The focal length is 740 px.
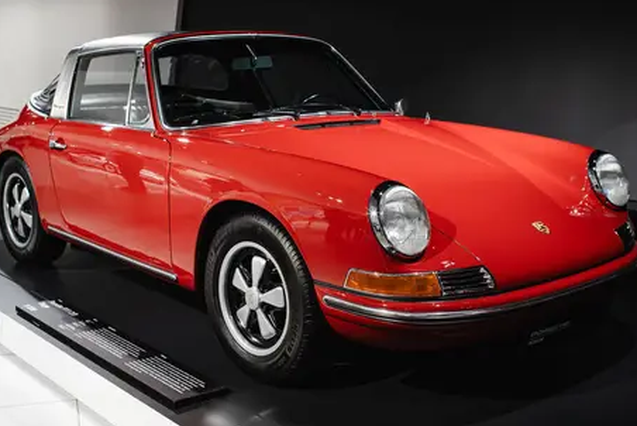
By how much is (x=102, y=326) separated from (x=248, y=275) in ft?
2.64

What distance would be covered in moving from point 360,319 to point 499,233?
51cm

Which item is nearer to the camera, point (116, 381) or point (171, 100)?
point (116, 381)

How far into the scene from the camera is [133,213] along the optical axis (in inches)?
117

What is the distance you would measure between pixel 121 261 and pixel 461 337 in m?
1.60

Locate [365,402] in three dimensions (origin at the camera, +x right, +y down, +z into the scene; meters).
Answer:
(0.15, 0.59, 2.32)

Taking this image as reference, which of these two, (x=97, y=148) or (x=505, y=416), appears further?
(x=97, y=148)

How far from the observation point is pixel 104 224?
316 cm

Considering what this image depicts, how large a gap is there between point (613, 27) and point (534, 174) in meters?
2.59

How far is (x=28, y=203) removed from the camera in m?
3.84

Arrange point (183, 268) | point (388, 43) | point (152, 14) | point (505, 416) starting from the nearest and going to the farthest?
point (505, 416) → point (183, 268) → point (388, 43) → point (152, 14)

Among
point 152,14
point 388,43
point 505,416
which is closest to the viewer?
point 505,416

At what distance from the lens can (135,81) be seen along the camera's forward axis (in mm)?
3151

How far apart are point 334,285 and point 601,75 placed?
3354 mm

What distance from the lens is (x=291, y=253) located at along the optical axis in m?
2.29

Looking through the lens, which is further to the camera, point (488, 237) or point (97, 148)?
point (97, 148)

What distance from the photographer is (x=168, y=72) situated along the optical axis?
3205 millimetres

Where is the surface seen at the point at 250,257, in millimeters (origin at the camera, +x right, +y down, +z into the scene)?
(-235, 152, 2548)

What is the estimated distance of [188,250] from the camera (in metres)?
2.72

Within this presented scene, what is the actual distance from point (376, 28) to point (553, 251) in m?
3.93

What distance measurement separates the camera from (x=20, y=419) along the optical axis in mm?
2654

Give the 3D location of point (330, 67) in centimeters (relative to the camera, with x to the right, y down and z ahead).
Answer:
(6, -69, 346)

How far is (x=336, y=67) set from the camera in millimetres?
3467
